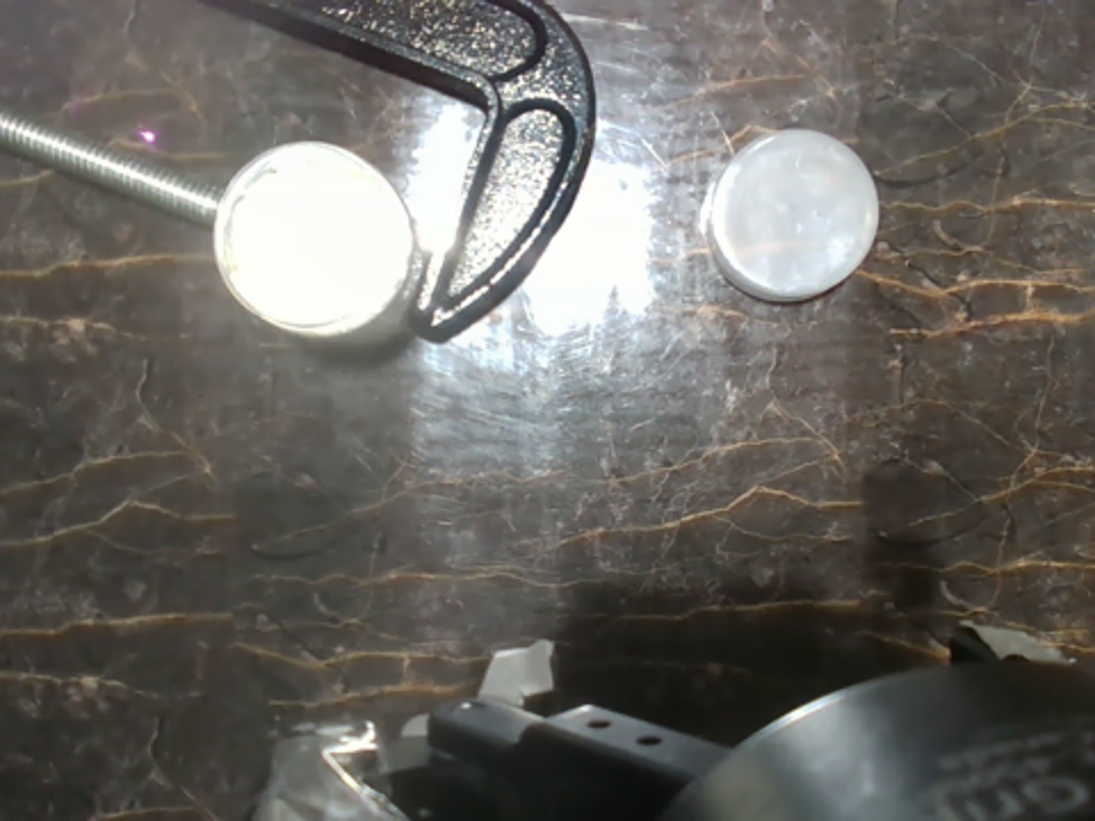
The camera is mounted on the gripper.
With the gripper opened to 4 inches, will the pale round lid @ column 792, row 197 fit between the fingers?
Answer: Yes.
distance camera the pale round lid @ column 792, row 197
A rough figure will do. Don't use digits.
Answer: Sixteen inches.
